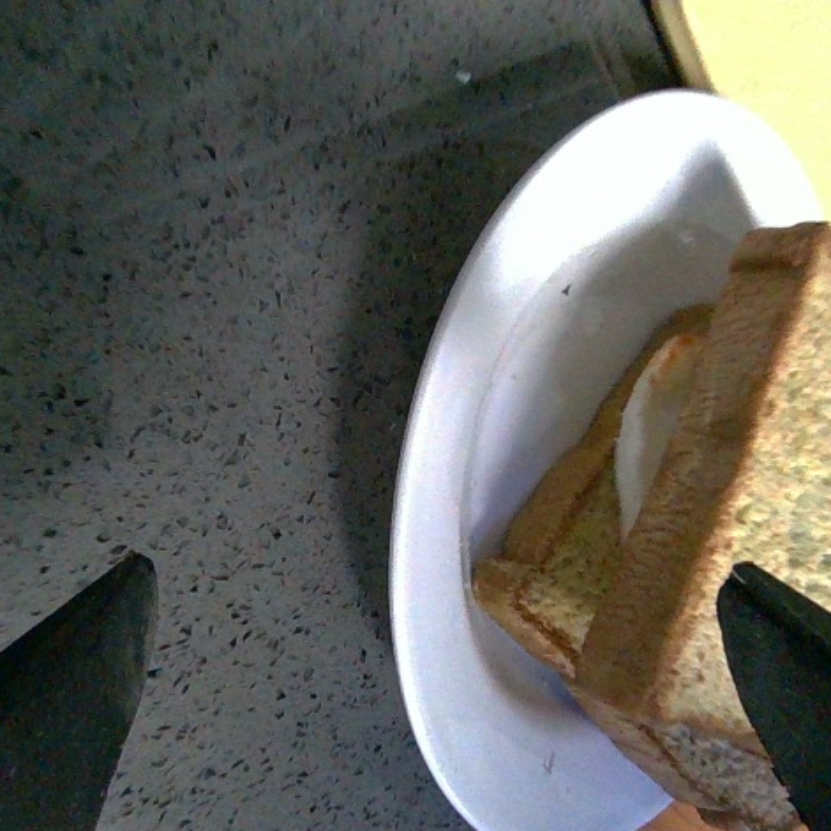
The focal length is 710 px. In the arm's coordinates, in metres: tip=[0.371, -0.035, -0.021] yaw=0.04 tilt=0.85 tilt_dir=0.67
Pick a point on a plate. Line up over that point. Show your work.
Plate: at (427, 530)
Spot straight below the gripper: (234, 524)
Offset right in the image ≈ 0.028 m
Offset up in the image ≈ 0.000 m
Image right, in the arm's axes = (cos(yaw), sin(yaw)) = (cos(0.04), sin(0.04)) = (0.999, 0.040)
Image up, in the arm's axes = (-sin(yaw), cos(yaw)) = (-0.040, 0.999)
Move = offset right · image right + offset up · image up = 0.028 · (0.999, 0.040) + 0.000 · (-0.040, 0.999) = (0.028, 0.001) m
New position = tip + move = (0.371, -0.035) + (0.028, 0.001) = (0.399, -0.034) m
Length of the move = √(0.028² + 0.001²) = 0.028 m
Lined up before the move (within 0.02 m)? 0.028 ≥ 0.02, so no
